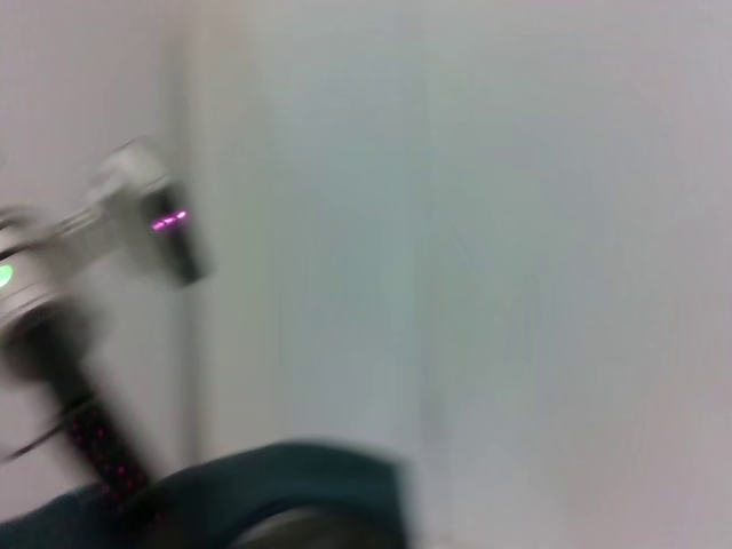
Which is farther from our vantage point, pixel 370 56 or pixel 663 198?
pixel 370 56

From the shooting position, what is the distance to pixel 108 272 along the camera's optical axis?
1.38 metres

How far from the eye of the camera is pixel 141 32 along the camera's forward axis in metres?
1.39

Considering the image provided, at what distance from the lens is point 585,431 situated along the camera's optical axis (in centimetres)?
53.3

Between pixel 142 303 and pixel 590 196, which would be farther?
pixel 142 303

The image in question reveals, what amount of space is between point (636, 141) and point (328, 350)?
0.50 metres

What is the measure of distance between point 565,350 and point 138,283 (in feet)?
3.47

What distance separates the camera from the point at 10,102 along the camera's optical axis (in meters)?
1.31

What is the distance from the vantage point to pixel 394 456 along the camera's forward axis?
0.76 meters

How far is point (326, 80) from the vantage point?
83.7 centimetres

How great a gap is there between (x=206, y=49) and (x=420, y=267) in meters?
0.70

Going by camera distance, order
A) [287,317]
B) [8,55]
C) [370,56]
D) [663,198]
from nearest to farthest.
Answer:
[663,198]
[370,56]
[287,317]
[8,55]

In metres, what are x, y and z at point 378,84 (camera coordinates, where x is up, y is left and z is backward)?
(0.208, -0.004, -0.747)

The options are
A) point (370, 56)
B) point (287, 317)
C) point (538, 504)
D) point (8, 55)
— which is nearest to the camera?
point (538, 504)

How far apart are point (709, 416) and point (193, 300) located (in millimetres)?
1087

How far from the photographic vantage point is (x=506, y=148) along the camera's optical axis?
58.0 cm

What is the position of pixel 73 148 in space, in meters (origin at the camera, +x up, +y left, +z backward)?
(0.250, 0.580, -1.349)

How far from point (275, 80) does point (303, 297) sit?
11.87 inches

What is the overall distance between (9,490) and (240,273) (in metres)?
0.64

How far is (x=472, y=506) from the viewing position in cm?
65.0

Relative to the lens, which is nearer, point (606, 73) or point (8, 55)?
point (606, 73)

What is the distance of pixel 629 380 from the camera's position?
49.6cm

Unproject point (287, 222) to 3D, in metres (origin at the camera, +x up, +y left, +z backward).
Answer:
(0.076, 0.119, -0.949)
